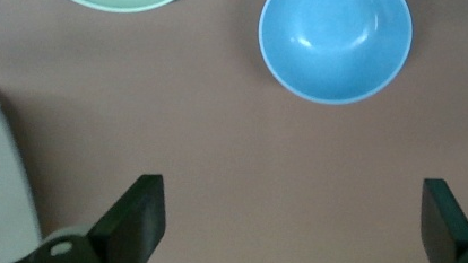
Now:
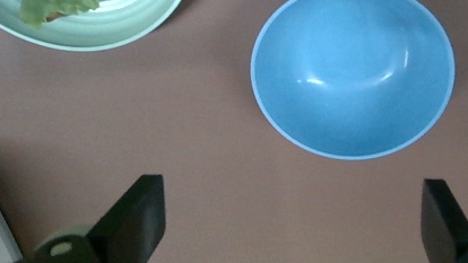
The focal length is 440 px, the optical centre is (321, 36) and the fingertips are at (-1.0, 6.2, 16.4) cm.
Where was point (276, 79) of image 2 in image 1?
[277, 39]
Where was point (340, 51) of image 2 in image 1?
[326, 19]
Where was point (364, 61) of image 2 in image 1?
[344, 28]
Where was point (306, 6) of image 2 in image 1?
out of view
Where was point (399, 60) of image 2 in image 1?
[370, 28]
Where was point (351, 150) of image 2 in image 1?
[332, 96]
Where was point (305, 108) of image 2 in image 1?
[298, 64]
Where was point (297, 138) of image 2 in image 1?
[291, 85]
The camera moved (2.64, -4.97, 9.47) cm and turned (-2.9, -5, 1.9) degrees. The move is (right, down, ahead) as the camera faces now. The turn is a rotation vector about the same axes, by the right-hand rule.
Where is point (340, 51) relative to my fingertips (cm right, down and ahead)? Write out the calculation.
Match in image 1: (326, 19)
Lens distortion: small
Corrected for the turn = (326, 19) rotated by (2.9, 5, -1.9) degrees = (364, -4)
Disparity in y = -4 - 51 = -55 px
Pixels from centre = -4 - 36 = -40 px
Depth = (focal length · move down - pixels from centre · move ahead) / disparity = (440 · (-4.97) - (-40) · 9.47) / (-55) = (-2186.8 - (-378.8)) / (-55) = -1808 / (-55) = 32.9 cm
Right of the camera = (x - centre x) · depth / focal length = (340 - 321) · 32.9 / 440 = 1.4 cm
Down from the camera = (y - centre y) · depth / focal length = (51 - 36) · 32.9 / 440 = 1.1 cm
From the fingertips = (right, down, depth) - fingertips = (1.4, 1.1, 32.9) - (-1.0, 6.2, 16.4) = (2.4, -5.1, 16.5) cm
Would the fingertips close on that exact spot? no
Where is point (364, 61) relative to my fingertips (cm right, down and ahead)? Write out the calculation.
Match in image 1: (344, 28)
Lens distortion: small
Corrected for the turn = (344, 28) rotated by (2.9, 5, -1.9) degrees = (382, 4)
Disparity in y = 4 - 61 = -57 px
Pixels from centre = 4 - 36 = -32 px
Depth = (focal length · move down - pixels from centre · move ahead) / disparity = (440 · (-4.97) - (-32) · 9.47) / (-57) = (-2186.8 - (-303.04)) / (-57) = -1883.76 / (-57) = 33.0 cm
Right of the camera = (x - centre x) · depth / focal length = (364 - 321) · 33.0 / 440 = 3.2 cm
Down from the camera = (y - centre y) · depth / focal length = (61 - 36) · 33.0 / 440 = 1.9 cm
From the fingertips = (right, down, depth) - fingertips = (3.2, 1.9, 33.0) - (-1.0, 6.2, 16.4) = (4.2, -4.3, 16.6) cm
Would the fingertips close on that exact spot? no
